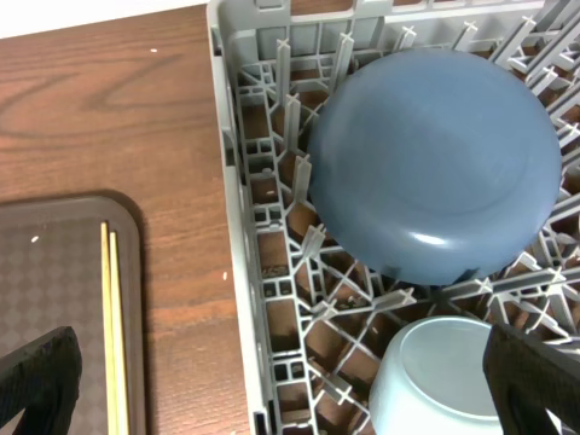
More than 30 cm wide: is that true of the upturned dark blue bowl at 434,163?
No.

Guess how far the small pale blue bowl at 434,377 is from the lens. A rough figure will do. Answer in a sentence.
The z-distance from the camera to the small pale blue bowl at 434,377 is 23 cm.

